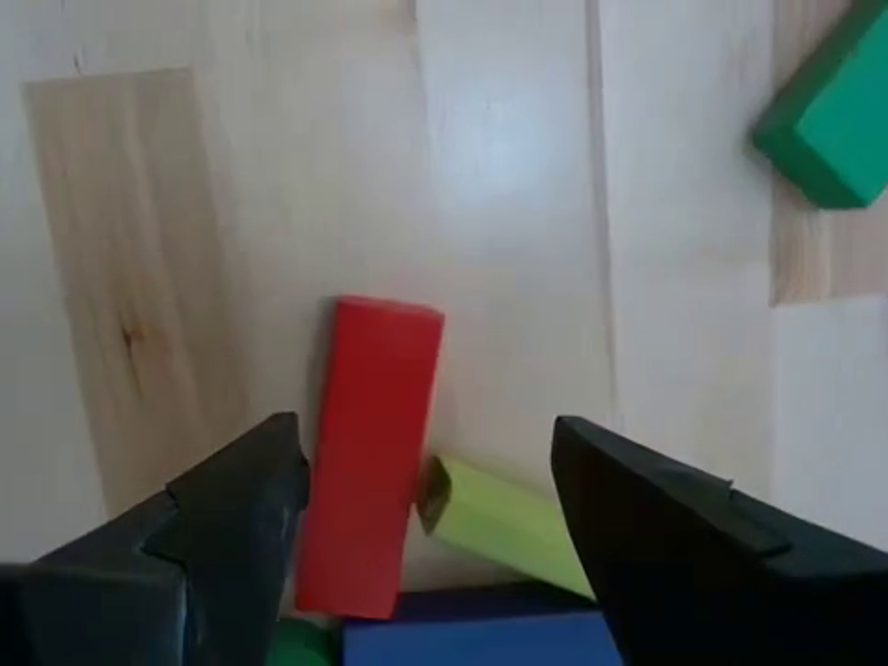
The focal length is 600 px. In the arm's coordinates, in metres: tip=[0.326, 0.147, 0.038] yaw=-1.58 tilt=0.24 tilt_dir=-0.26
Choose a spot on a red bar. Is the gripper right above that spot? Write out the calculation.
Red bar: pixel (369, 454)
Going straight down, the gripper lands at: (419, 403)
Offset right in the image: about -0.012 m
Offset up in the image: about -0.011 m
Image right, in the arm's axes = (cos(yaw), sin(yaw)) = (cos(-1.58), sin(-1.58)) = (-0.009, -1.000)
Image up, in the arm's axes = (-sin(yaw), cos(yaw)) = (1.000, -0.009)
Move = offset right * image right + offset up * image up = -0.012 * (-0.009, -1.000) + (-0.011) * (1.000, -0.009) = (-0.011, 0.012) m
Target = tip + move = (0.326, 0.147) + (-0.011, 0.012) = (0.315, 0.159) m
Distance to move = sqrt((-0.011)^2 + 0.012^2) = 0.016 m
Lined up (within 0.02 m)? 0.016 < 0.02, so yes
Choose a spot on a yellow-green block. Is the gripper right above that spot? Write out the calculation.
Yellow-green block: pixel (507, 528)
Going straight down, the gripper lands at: (419, 403)
Offset right in the image: about 0.019 m
Offset up in the image: about -0.027 m
Image right, in the arm's axes = (cos(yaw), sin(yaw)) = (cos(-1.58), sin(-1.58)) = (-0.009, -1.000)
Image up, in the arm's axes = (-sin(yaw), cos(yaw)) = (1.000, -0.009)
Move = offset right * image right + offset up * image up = 0.019 * (-0.009, -1.000) + (-0.027) * (1.000, -0.009) = (-0.027, -0.019) m
Target = tip + move = (0.326, 0.147) + (-0.027, -0.019) = (0.299, 0.128) m
Distance to move = sqrt((-0.027)^2 + (-0.019)^2) = 0.033 m
Lined up (within 0.02 m)? 0.033 >= 0.02, so no
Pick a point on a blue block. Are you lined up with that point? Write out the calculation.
Blue block: pixel (480, 637)
Going straight down, the gripper lands at: (419, 403)
Offset right in the image: about 0.016 m
Offset up in the image: about -0.060 m
Image right, in the arm's axes = (cos(yaw), sin(yaw)) = (cos(-1.58), sin(-1.58)) = (-0.009, -1.000)
Image up, in the arm's axes = (-sin(yaw), cos(yaw)) = (1.000, -0.009)
Move = offset right * image right + offset up * image up = 0.016 * (-0.009, -1.000) + (-0.060) * (1.000, -0.009) = (-0.060, -0.015) m
Target = tip + move = (0.326, 0.147) + (-0.060, -0.015) = (0.266, 0.132) m
Distance to move = sqrt((-0.060)^2 + (-0.015)^2) = 0.062 m
Lined up (within 0.02 m)? 0.062 >= 0.02, so no
